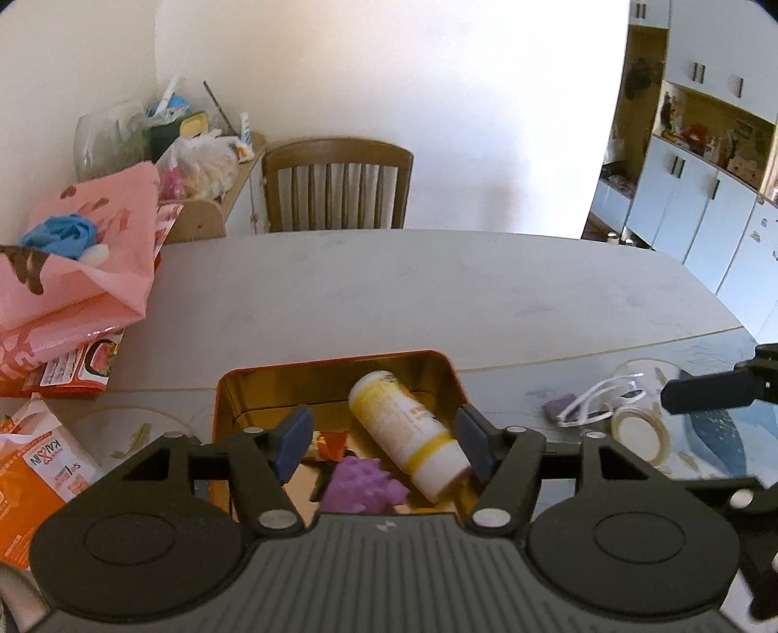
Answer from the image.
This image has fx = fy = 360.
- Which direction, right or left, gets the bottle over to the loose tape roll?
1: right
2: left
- 1
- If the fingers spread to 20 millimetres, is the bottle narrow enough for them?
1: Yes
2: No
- 2
